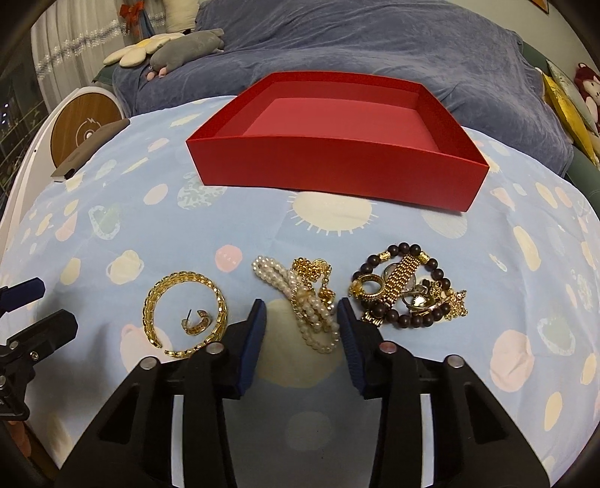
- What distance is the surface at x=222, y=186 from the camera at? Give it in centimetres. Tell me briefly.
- In camera coordinates, the surface at x=222, y=186 has a depth of 20 cm.
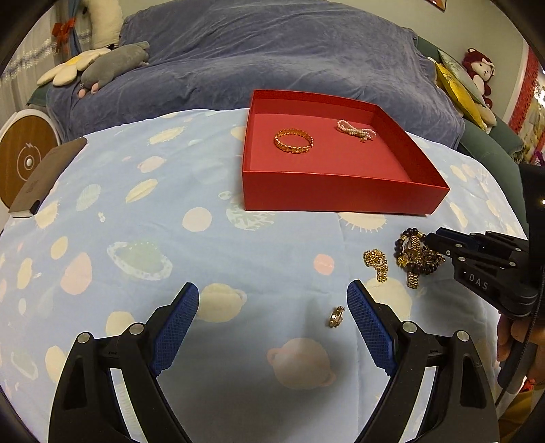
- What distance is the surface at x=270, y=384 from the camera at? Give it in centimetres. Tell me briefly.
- In camera coordinates, the surface at x=270, y=384 has a depth of 12 cm.
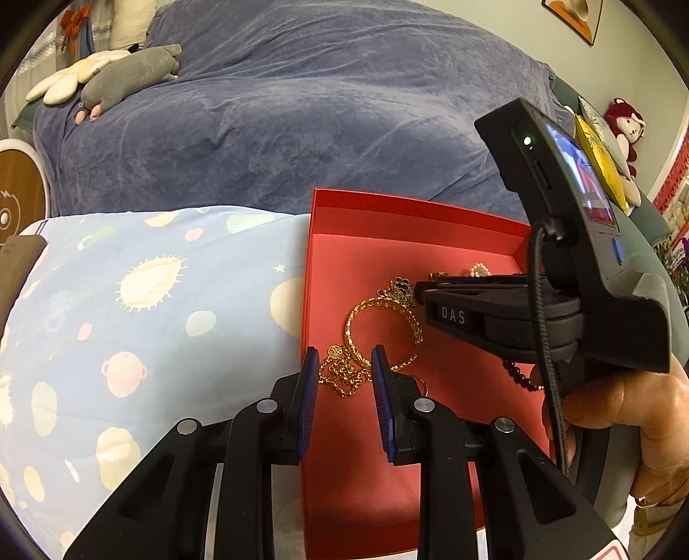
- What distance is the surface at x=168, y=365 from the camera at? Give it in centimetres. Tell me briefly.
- In camera coordinates, the surface at x=168, y=365 has a depth of 14 cm.
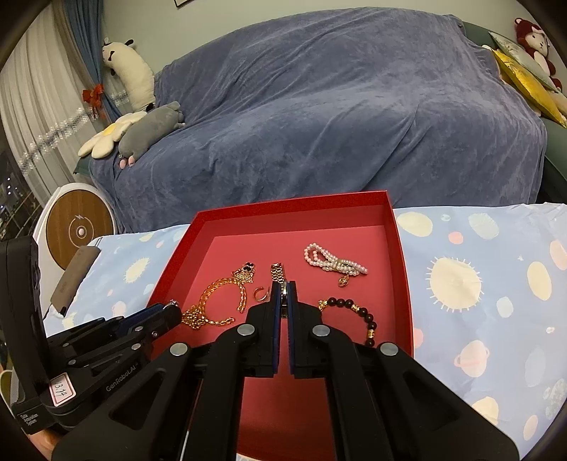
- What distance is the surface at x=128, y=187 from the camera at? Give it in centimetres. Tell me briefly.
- In camera coordinates, the surface at x=128, y=187 has a depth of 88 cm.
